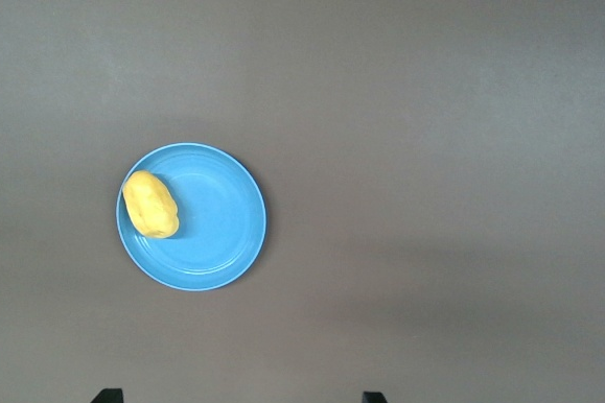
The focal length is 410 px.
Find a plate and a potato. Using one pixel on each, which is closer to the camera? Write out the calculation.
Plate: pixel (213, 226), depth: about 55.3 cm
Potato: pixel (150, 203), depth: about 49.9 cm
Depths: 49.9 < 55.3
Closer: potato
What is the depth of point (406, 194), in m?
0.540
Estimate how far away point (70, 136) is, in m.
0.531
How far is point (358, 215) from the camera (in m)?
0.549
